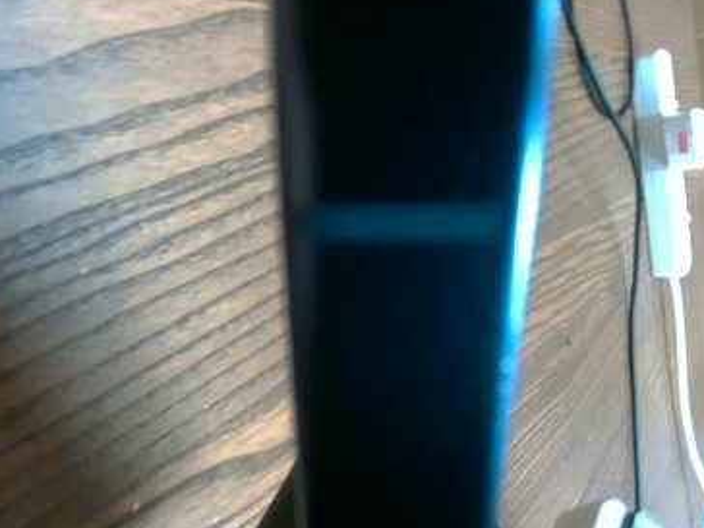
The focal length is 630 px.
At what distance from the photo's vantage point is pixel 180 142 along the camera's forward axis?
0.168 m

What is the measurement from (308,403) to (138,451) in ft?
0.396

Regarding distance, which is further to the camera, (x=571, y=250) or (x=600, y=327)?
(x=600, y=327)

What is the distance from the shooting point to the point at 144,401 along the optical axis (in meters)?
0.159

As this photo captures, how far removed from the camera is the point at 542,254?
0.363 m

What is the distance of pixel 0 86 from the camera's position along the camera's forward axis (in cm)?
13.3

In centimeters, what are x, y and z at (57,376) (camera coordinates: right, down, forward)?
(-6.4, 2.4, 14.2)

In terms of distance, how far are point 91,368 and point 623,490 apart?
445 mm

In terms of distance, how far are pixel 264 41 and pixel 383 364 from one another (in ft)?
0.540

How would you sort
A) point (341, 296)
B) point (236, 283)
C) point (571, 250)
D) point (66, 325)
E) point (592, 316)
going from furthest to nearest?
1. point (592, 316)
2. point (571, 250)
3. point (236, 283)
4. point (66, 325)
5. point (341, 296)

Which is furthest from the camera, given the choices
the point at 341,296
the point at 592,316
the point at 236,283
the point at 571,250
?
the point at 592,316

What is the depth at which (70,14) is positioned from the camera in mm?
145

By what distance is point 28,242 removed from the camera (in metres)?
0.138

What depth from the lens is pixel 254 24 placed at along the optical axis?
0.190 metres

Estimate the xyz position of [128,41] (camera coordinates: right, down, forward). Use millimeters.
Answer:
(-55, -55, 157)

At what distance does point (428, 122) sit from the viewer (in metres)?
0.042

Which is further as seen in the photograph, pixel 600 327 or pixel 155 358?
pixel 600 327

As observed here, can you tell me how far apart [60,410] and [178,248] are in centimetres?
4.8

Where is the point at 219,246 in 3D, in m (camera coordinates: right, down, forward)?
(-0.037, -0.005, 0.178)

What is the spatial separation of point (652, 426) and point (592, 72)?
314 millimetres

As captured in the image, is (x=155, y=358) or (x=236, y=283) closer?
(x=155, y=358)

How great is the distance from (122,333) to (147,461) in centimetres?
3.2

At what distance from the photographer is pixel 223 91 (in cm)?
18.0
